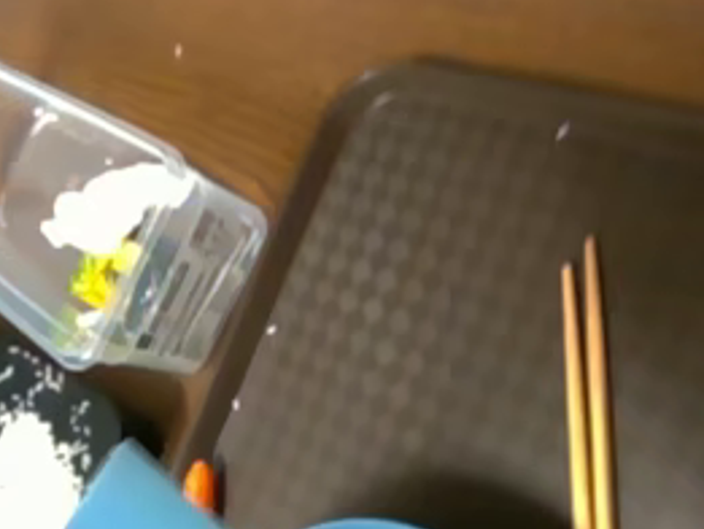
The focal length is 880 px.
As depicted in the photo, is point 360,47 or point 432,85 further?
point 360,47

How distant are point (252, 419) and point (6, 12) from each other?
502mm

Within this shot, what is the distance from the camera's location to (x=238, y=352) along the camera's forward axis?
1.699 ft

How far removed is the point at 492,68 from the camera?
0.480 m

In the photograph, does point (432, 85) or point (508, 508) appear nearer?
point (508, 508)

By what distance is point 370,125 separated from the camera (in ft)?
1.680

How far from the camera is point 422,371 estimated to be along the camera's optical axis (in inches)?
17.77

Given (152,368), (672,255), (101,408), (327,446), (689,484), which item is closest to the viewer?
(689,484)

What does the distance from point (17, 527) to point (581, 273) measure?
1.380ft

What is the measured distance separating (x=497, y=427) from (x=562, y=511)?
48 millimetres

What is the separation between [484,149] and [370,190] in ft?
0.227

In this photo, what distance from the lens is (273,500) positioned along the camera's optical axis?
47.9 cm

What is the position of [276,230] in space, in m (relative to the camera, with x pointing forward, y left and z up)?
(0.525, 0.046, 0.020)

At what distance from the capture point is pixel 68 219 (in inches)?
23.98

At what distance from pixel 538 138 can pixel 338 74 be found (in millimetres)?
145

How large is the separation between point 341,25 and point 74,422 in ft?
1.038

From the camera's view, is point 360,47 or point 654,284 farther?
point 360,47

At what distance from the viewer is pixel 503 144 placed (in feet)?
1.514

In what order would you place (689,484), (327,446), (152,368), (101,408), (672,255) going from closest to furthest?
(689,484)
(672,255)
(327,446)
(152,368)
(101,408)

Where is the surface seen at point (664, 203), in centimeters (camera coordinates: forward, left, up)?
(40.8, -13.9, 2.7)

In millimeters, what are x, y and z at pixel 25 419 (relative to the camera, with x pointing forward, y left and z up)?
(614, 238, -113)

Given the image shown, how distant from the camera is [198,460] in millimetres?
511

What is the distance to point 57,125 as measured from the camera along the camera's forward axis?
68.7cm
